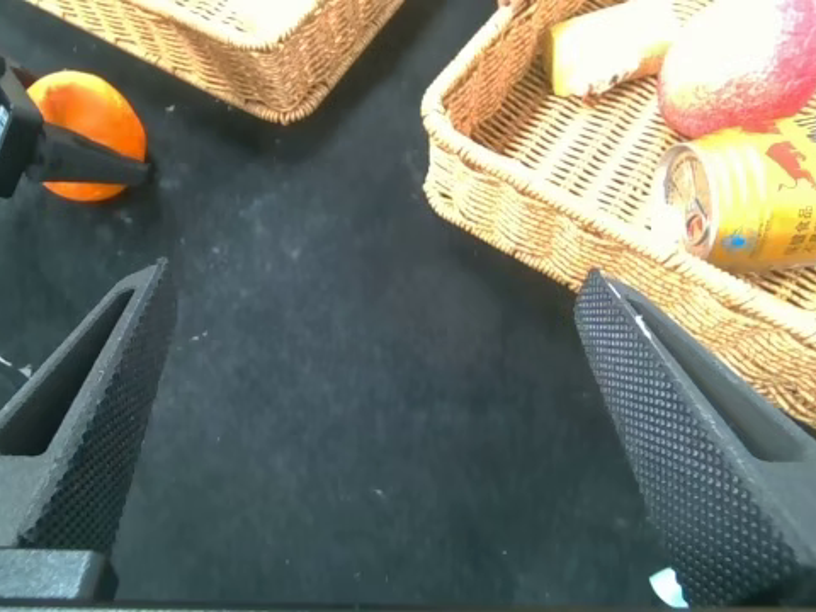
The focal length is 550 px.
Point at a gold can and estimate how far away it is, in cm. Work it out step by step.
Pixel: (770, 186)
Endpoints: (764, 124), (780, 266)
Apparent size = √((780 − 764)² + (266 − 124)²) = 143 px
True size ≈ 6.0 cm
Distance from the camera = focal length × true size / apparent size = 550 × 6.0 / 143 = 23.1 cm
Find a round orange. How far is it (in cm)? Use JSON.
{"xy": [84, 104], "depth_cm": 31.2}
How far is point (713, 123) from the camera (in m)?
0.269
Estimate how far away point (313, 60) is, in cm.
34.2
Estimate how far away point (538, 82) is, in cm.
33.4
